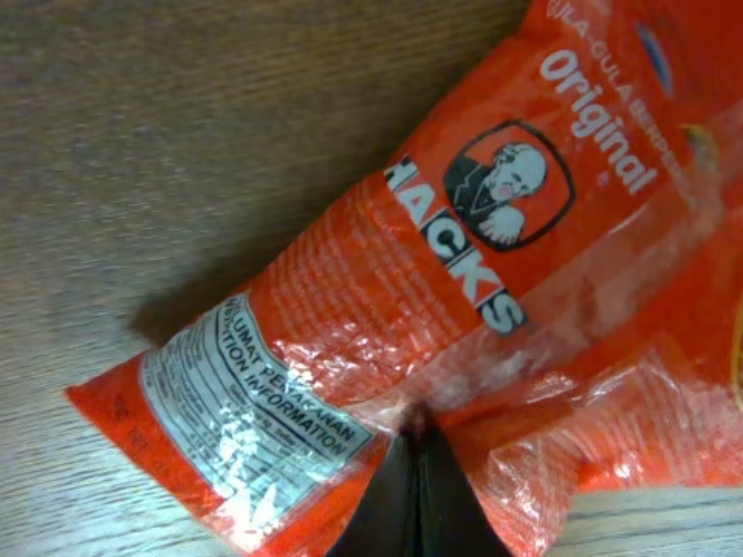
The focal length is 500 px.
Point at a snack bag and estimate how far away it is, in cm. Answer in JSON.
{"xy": [575, 283], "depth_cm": 9.0}
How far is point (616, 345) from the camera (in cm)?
9.2
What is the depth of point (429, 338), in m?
0.091
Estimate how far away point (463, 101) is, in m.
0.091
